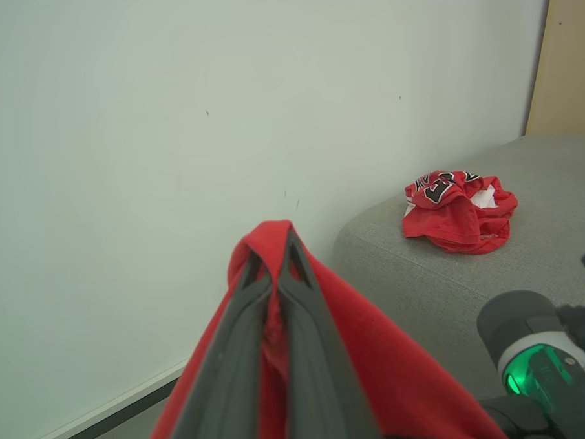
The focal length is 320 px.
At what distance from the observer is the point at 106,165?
19.35 inches

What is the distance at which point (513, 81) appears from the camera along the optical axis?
4.170 ft

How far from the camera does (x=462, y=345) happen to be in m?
0.497

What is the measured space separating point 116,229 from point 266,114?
0.370 metres

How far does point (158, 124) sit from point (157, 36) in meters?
0.137

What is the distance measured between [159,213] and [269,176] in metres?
0.249

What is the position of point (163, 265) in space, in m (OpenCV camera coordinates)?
(-0.254, 0.091, 0.595)

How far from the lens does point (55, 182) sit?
0.452 metres

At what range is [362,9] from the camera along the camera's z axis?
721mm

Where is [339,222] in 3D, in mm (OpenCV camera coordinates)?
(130, 8, 873)

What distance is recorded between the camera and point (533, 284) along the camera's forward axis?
46.2 centimetres

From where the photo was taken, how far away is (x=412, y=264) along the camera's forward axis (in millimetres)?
567

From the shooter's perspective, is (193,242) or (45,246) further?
(193,242)

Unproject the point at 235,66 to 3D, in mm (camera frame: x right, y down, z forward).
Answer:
(-106, -287, 581)

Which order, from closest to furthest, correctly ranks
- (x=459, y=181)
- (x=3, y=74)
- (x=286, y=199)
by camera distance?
(x=3, y=74)
(x=459, y=181)
(x=286, y=199)

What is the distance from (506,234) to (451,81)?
667 mm

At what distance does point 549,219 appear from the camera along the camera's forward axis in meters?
0.581

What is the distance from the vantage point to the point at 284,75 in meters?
0.648

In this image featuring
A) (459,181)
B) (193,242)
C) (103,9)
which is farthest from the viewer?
(193,242)

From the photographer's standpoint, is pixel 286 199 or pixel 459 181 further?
pixel 286 199

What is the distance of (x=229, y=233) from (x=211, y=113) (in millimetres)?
246

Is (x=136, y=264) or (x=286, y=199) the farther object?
(x=286, y=199)

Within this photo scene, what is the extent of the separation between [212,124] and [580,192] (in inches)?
30.05
